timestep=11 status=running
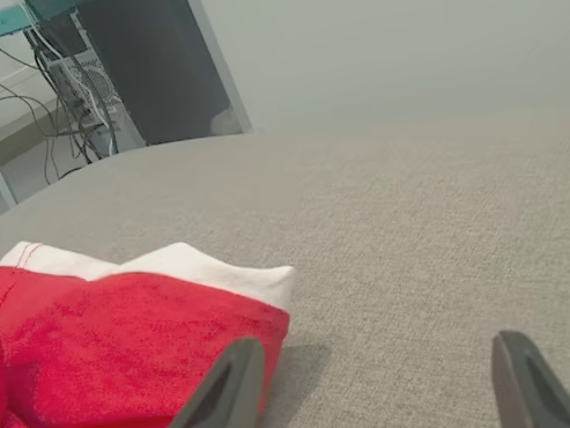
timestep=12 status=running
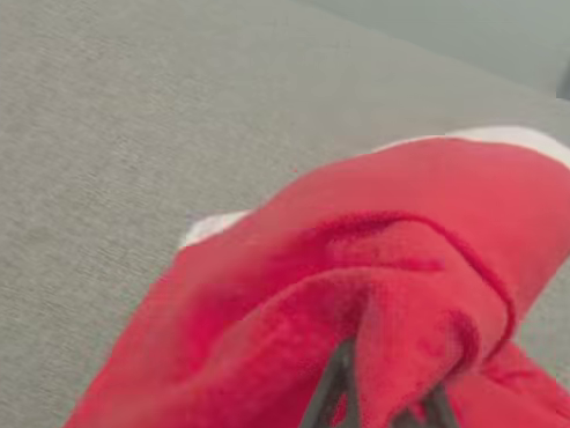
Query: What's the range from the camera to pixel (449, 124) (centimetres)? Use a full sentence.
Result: Pixel (449, 124) sits 34.7 centimeters from the camera.
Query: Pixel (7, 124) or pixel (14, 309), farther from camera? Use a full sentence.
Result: Of pixel (7, 124) and pixel (14, 309), the one with the larger depth is pixel (7, 124).
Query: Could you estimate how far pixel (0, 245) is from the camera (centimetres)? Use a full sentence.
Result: The estimated depth of pixel (0, 245) from the camera is 27.0 centimeters.
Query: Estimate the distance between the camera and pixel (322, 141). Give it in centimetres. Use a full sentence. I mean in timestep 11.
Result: Pixel (322, 141) appears at a camera distance of 47.7 centimeters.
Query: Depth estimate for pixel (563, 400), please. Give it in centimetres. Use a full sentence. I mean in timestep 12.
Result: From where the picture was taken, pixel (563, 400) is about 22.5 centimeters away.
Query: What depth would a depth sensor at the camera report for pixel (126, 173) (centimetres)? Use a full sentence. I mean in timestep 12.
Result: The scene depth at pixel (126, 173) is 30.0 centimeters.
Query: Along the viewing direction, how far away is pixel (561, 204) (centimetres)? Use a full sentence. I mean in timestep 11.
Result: The distance from the camera to pixel (561, 204) is 26.4 centimeters.
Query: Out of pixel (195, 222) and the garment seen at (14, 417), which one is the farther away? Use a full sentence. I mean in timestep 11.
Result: Of pixel (195, 222) and the garment seen at (14, 417), the one with the larger depth is pixel (195, 222).
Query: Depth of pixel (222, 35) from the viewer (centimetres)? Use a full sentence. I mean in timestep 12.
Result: The depth of pixel (222, 35) is 38.5 centimeters.
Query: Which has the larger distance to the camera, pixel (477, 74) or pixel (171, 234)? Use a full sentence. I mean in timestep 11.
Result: Out of pixel (477, 74) and pixel (171, 234), the one further from the camera is pixel (477, 74).
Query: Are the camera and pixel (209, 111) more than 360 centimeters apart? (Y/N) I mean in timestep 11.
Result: N
